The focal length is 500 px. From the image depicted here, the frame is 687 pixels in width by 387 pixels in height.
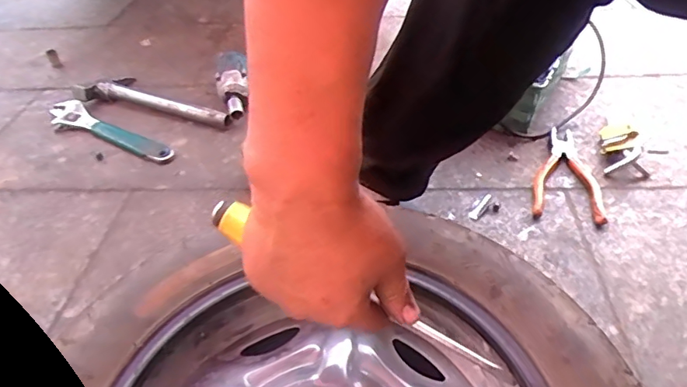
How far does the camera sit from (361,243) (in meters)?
0.309

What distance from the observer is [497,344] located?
0.386 meters

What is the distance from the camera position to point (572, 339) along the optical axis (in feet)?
1.229

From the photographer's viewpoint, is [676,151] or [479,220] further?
[676,151]

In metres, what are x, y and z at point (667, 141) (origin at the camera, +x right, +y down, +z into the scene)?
(0.475, -0.077, 0.738)

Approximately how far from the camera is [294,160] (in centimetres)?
27.7

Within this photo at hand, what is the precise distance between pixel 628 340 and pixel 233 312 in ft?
1.281

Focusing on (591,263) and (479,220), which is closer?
(591,263)

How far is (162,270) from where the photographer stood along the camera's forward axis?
43.6 cm

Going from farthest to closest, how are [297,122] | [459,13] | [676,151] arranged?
[676,151], [459,13], [297,122]

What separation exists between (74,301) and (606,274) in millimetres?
606

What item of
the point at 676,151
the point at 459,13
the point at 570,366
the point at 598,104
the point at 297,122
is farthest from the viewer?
the point at 598,104

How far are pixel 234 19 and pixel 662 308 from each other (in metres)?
1.100

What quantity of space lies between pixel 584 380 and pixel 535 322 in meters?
0.052

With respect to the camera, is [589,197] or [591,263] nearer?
[591,263]

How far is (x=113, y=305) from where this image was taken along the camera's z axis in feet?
1.351

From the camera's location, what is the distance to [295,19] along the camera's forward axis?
0.862 feet

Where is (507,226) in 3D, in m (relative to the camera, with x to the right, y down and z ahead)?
(0.206, 0.041, 0.631)

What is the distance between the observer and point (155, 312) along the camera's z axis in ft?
1.354

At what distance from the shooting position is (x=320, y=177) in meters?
0.282

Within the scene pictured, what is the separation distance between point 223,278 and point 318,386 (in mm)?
122

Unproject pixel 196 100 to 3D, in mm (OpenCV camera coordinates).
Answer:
(-268, -169, 916)

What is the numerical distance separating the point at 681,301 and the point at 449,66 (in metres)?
0.354
